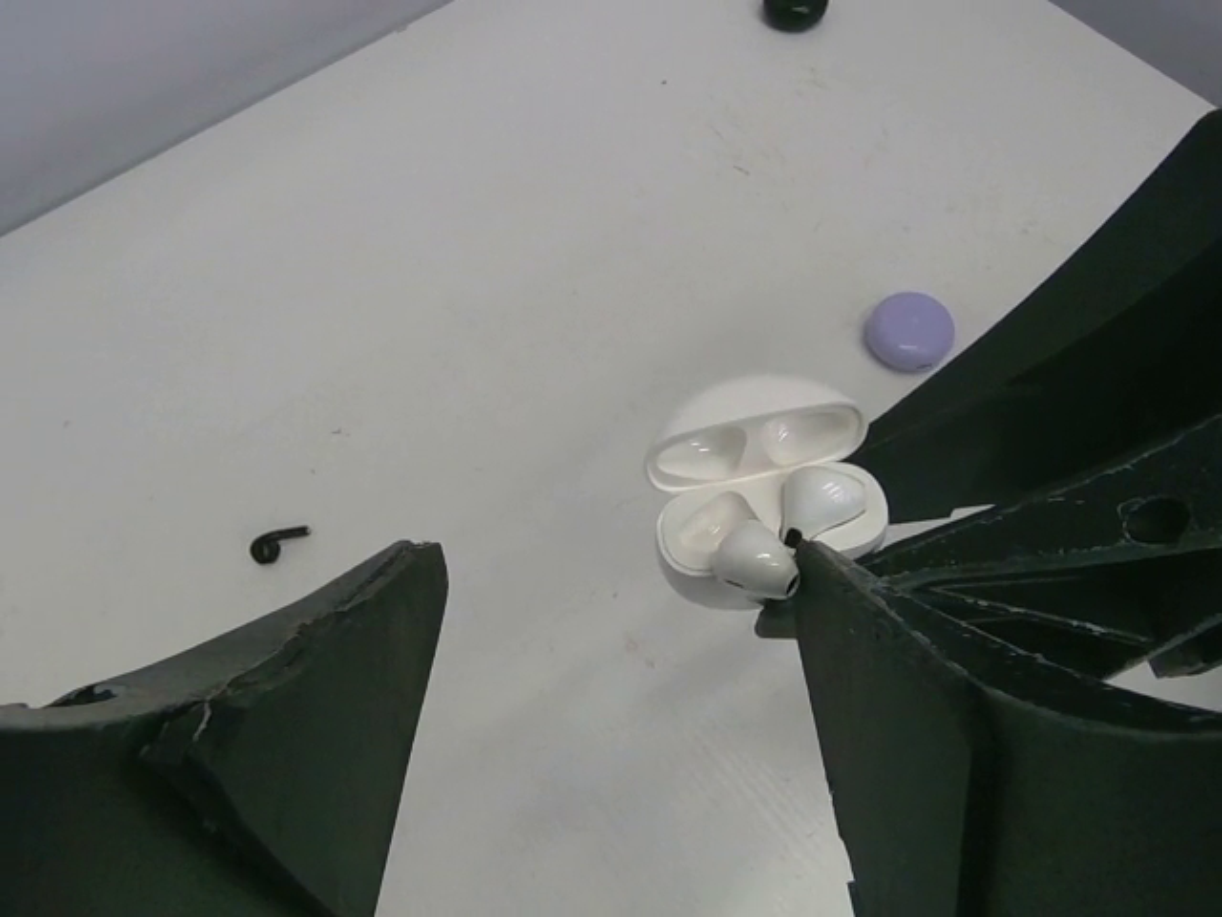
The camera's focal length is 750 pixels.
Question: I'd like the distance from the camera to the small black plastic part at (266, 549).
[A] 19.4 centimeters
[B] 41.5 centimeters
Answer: [B] 41.5 centimeters

